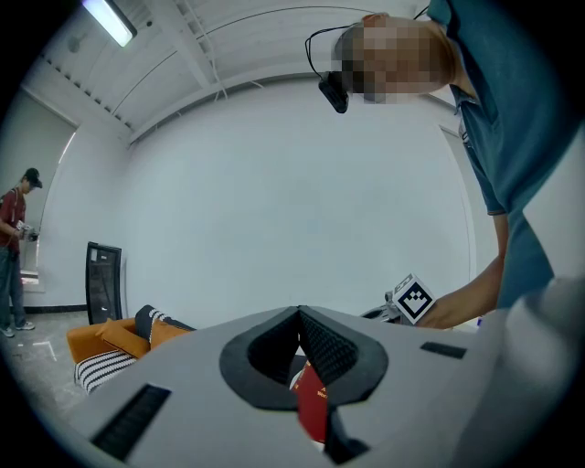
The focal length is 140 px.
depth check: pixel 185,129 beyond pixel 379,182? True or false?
true
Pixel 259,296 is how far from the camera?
That's 24.3 inches.
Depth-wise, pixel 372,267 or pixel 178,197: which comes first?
Pixel 372,267 is in front.
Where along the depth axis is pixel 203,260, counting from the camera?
Roughly 27.0 inches from the viewpoint.
